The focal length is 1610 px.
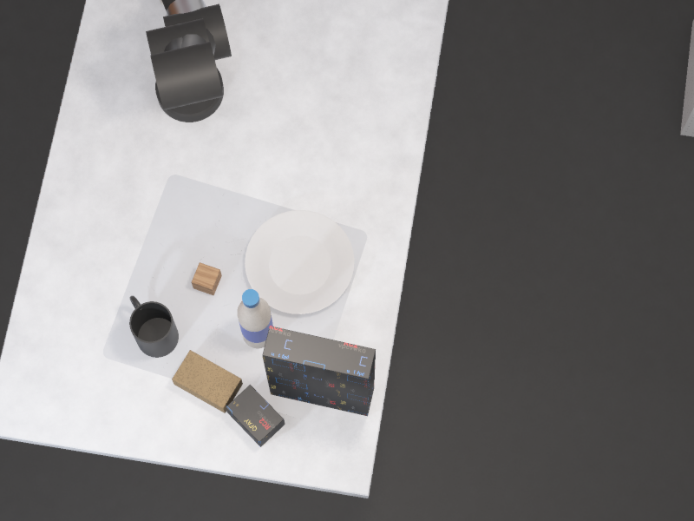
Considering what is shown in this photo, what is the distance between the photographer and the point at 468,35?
3898mm

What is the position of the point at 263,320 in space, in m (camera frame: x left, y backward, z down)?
(0.149, -2.877, 0.108)

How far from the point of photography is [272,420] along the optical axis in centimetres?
292.6

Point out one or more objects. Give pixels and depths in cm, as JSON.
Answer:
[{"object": "plate", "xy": [299, 261], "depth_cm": 306.3}, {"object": "mug", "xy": [153, 328], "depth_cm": 302.4}]

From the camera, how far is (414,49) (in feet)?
10.517

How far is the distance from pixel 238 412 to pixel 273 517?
67.2 centimetres

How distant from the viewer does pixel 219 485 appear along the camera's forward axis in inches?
140.15

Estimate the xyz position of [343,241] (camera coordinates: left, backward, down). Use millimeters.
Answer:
(7, -3059, -35)

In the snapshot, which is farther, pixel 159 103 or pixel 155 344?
pixel 159 103

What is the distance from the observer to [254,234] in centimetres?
306.0

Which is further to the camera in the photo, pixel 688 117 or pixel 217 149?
pixel 688 117

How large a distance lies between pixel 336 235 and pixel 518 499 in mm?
847

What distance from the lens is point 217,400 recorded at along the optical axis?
2.941m

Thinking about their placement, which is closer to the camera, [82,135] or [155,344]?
[155,344]

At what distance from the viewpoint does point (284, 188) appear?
311.4 cm

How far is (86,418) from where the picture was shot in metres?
2.976

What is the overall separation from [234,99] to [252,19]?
176 mm

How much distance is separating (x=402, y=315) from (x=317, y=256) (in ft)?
2.143
